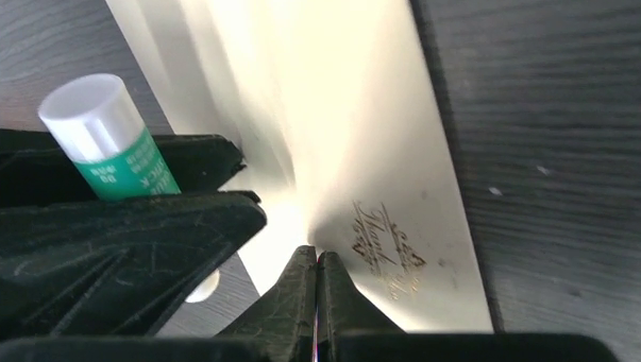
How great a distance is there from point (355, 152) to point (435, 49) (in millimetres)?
34

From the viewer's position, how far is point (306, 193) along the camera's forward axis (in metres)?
0.136

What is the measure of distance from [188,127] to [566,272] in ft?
0.407

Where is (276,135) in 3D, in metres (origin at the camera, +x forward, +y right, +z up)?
(0.130, -0.012, 0.013)

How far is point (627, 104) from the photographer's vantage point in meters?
0.072

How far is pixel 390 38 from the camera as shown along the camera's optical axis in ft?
0.298

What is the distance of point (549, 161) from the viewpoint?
85mm

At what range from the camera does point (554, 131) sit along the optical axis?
81 mm

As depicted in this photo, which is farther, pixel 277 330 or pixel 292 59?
pixel 292 59

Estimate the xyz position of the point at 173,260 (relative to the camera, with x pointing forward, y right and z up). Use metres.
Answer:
(0.123, -0.039, -0.021)

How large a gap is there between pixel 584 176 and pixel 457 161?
0.080 ft

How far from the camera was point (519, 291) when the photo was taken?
0.347 feet

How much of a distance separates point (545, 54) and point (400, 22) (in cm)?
2.7

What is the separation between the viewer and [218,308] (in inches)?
9.82

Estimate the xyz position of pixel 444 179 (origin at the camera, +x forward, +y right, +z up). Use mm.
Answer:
(101, 27, 0)

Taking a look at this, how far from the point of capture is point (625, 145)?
0.075 metres

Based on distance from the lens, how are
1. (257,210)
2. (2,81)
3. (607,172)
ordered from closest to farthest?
1. (607,172)
2. (257,210)
3. (2,81)

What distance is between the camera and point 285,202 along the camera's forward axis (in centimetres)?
14.6

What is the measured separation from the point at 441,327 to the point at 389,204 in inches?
1.64

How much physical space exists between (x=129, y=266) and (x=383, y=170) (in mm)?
69

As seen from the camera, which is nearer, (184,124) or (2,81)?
(184,124)

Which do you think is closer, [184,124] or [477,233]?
[477,233]

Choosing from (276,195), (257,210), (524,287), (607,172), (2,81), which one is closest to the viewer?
(607,172)
